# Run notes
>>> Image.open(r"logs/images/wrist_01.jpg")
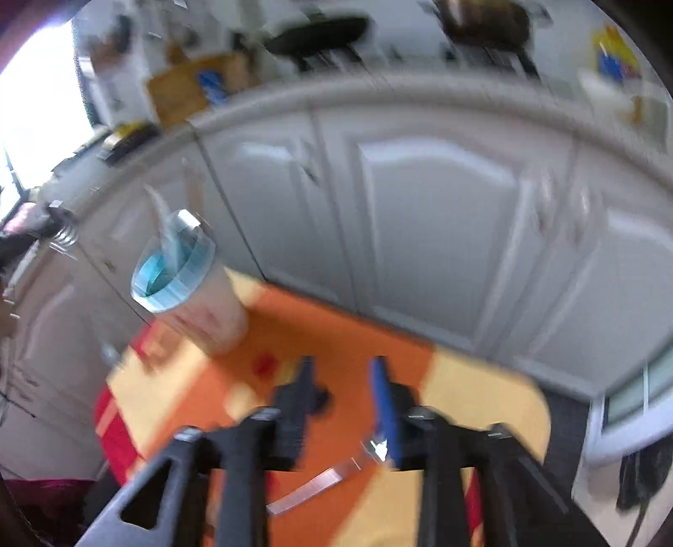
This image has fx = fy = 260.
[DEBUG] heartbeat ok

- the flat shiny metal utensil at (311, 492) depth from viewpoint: 19.4 cm
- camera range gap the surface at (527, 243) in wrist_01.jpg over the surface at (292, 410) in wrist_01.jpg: 27.6 cm
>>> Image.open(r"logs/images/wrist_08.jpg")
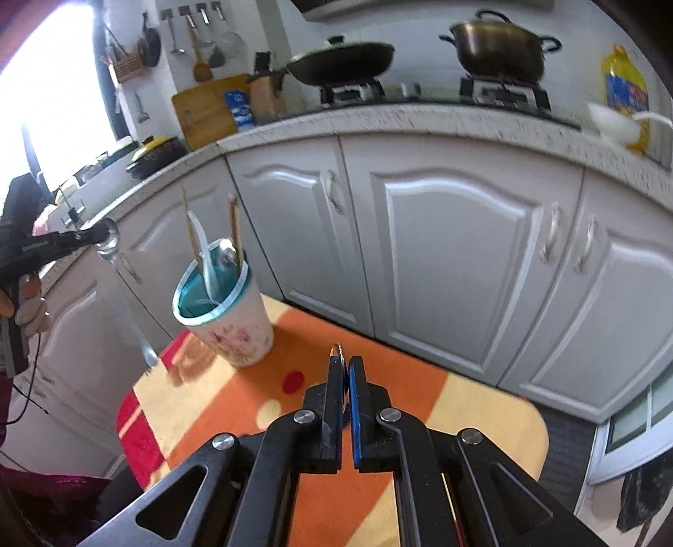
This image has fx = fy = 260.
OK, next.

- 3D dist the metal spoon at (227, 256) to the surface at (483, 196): 40.6 cm
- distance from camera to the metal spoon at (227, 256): 32.4 cm
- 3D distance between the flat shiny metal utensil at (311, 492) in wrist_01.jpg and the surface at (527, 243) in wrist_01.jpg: 47.7 cm
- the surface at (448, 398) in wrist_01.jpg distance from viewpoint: 23.1 cm
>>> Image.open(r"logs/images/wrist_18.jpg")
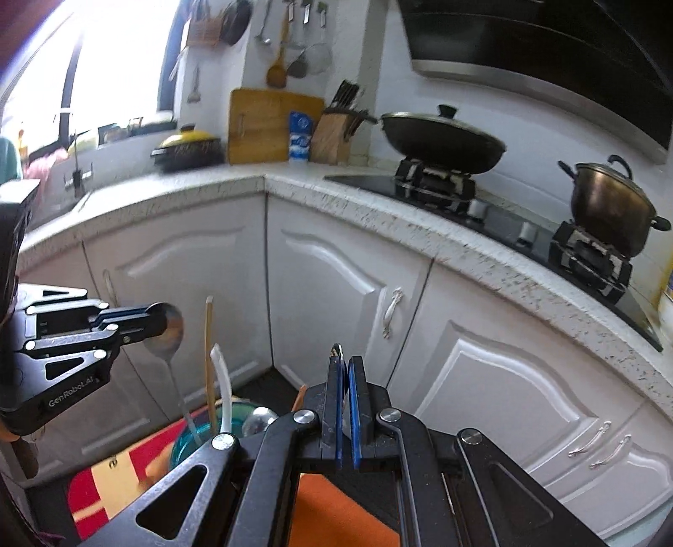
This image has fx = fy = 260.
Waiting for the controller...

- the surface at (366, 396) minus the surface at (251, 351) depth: -76.6 cm
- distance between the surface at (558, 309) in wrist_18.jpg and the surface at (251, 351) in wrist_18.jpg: 86.6 cm
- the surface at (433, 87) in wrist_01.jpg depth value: 24.4 cm
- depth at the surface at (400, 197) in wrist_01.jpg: 45.0 cm
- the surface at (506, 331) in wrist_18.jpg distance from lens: 31.5 cm
